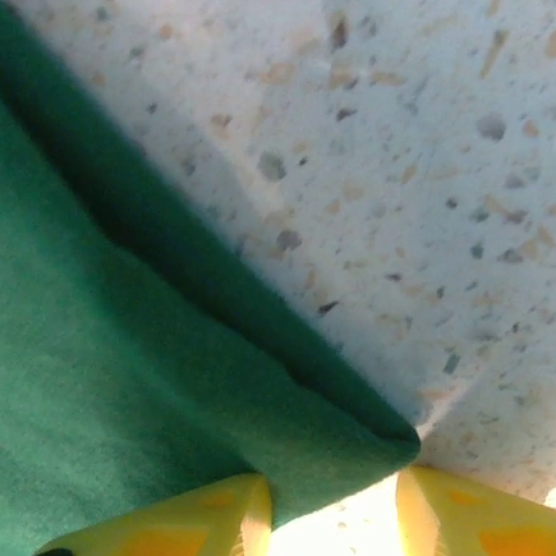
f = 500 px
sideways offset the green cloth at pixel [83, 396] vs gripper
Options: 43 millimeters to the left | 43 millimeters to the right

43 millimeters to the left

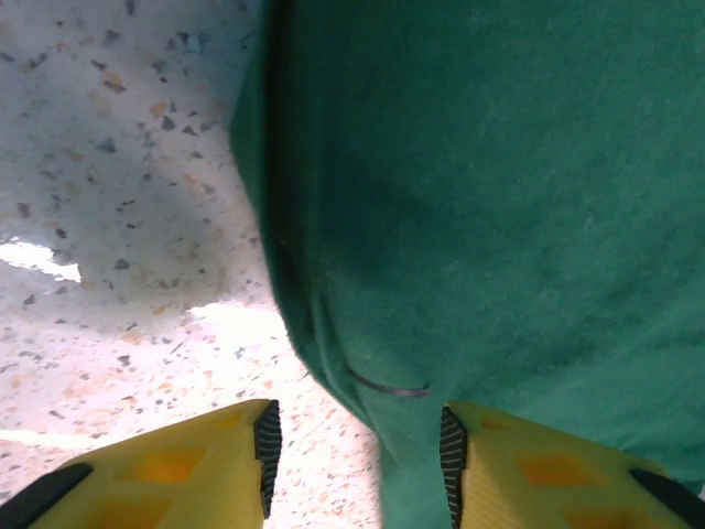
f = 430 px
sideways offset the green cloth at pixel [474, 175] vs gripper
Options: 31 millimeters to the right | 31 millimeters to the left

31 millimeters to the right

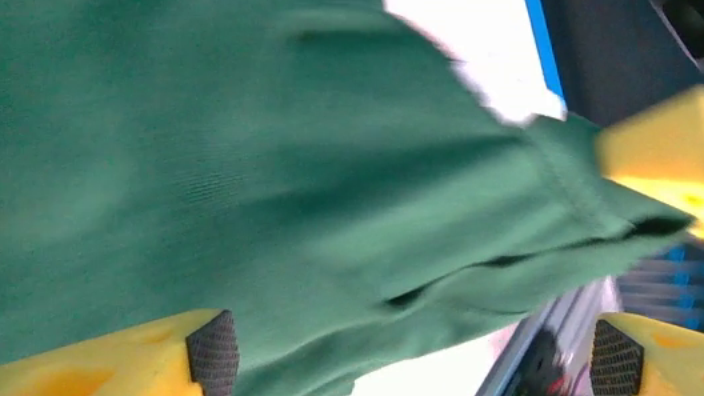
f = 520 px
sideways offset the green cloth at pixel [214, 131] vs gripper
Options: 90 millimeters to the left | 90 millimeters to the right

90 millimeters to the left

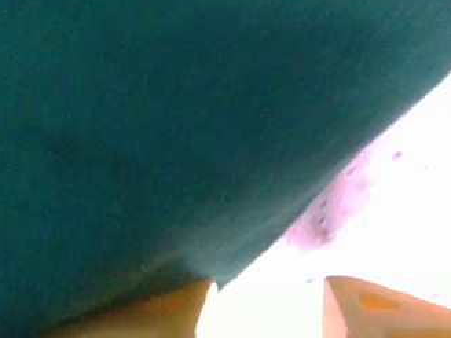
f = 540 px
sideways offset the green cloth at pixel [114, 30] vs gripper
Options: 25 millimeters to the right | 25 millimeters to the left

25 millimeters to the left

